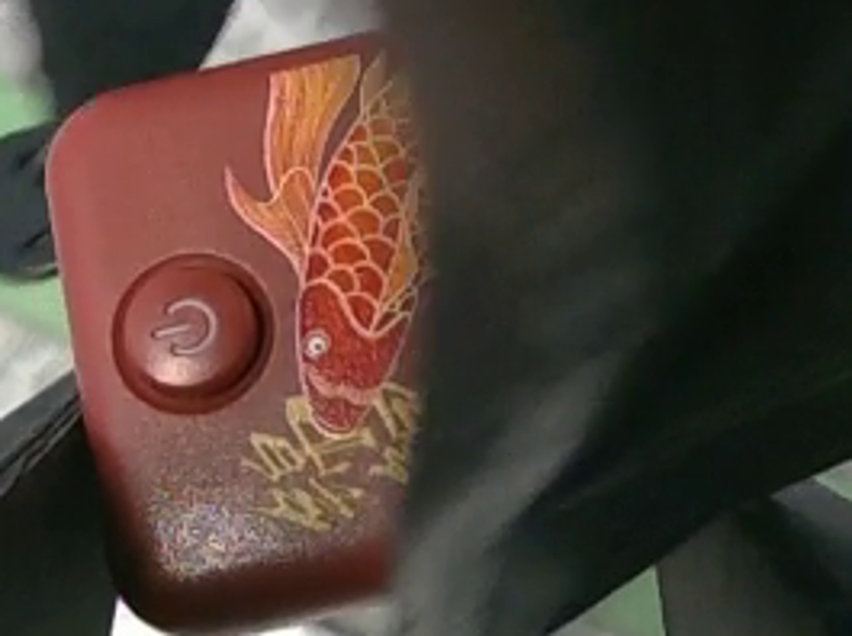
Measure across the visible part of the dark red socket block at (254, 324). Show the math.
Real size ≈ 5.4 cm
Edge pixels: (216, 68), (298, 617)
Apparent size = sqrt((298 - 216)^2 + (617 - 68)^2) = 555 px
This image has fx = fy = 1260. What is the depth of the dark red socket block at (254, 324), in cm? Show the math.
Distance = focal length * real size / apparent size = 1260 * 5.4 / 555 = 12.3 cm
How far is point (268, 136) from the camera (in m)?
0.125
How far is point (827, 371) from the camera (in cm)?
7.8
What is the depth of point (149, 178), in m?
0.124
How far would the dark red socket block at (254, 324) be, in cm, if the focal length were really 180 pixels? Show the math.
Distance = focal length * real size / apparent size = 180 * 5.4 / 555 = 1.8 cm
